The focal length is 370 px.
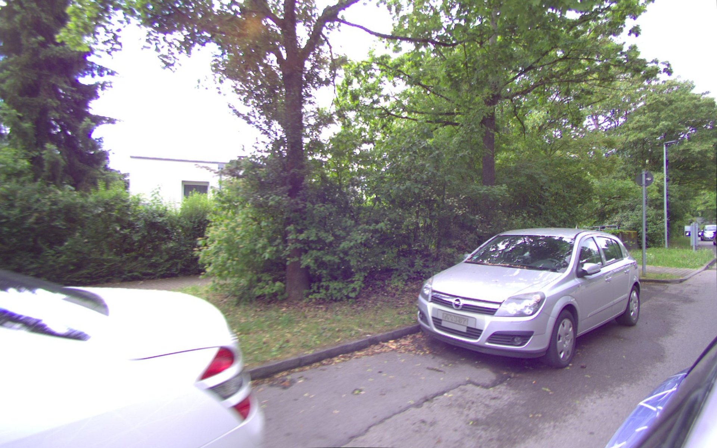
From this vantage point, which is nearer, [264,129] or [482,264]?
[482,264]

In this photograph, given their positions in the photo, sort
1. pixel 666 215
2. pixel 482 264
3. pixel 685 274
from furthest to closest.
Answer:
pixel 666 215 → pixel 685 274 → pixel 482 264

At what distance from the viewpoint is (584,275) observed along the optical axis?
443cm

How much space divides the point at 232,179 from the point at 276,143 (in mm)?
987

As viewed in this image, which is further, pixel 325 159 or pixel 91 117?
pixel 91 117

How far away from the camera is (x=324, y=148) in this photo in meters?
7.16

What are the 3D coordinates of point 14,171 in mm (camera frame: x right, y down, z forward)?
(-7635, -1041, 8331)

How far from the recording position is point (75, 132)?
999cm

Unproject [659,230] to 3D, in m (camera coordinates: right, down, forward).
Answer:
(17.33, 0.60, 21.03)

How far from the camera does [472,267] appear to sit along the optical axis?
4.86m

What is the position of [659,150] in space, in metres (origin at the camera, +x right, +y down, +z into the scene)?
(19.62, -4.27, 23.78)

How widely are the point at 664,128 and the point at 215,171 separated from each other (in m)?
26.1

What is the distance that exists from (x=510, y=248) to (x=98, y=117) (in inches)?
441

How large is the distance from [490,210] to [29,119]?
1147cm

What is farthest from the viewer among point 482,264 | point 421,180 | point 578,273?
point 421,180

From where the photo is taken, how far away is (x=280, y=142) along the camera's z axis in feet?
19.2

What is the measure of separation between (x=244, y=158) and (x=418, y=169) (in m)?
3.13

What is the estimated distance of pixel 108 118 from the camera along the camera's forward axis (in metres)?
10.6

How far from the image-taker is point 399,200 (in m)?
8.15

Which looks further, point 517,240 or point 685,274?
point 685,274

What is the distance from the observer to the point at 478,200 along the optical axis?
898cm

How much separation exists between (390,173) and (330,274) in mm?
2833

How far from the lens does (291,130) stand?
5.53 m
